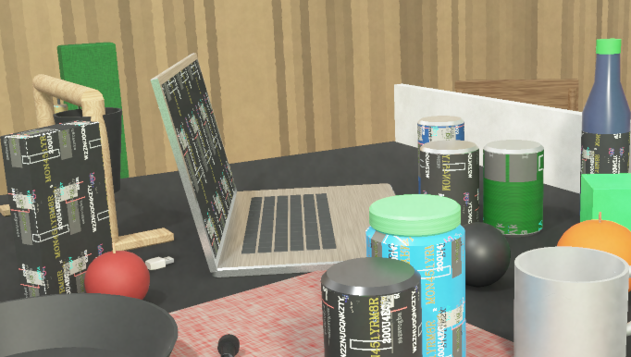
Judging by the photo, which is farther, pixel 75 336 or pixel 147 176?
pixel 147 176

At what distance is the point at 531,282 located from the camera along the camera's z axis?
24.05 inches

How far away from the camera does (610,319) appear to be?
0.60 metres

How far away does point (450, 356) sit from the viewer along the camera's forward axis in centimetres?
59.5

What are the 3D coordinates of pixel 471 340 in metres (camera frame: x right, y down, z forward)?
(0.136, 0.142, 0.703)

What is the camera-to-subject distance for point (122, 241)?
3.323 feet

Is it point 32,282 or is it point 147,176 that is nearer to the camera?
point 32,282

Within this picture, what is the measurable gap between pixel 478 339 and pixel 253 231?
1.300 feet

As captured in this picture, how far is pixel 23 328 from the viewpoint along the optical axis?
28.82 inches

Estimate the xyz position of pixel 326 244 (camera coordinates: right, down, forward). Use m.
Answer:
(0.013, 0.078, 0.958)

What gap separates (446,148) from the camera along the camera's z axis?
994 millimetres

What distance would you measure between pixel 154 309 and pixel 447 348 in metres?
0.26

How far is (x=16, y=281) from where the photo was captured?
92.4 centimetres

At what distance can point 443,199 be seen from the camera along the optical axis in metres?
0.61

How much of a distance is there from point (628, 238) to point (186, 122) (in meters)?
0.50

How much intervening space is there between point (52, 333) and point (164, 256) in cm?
26.0
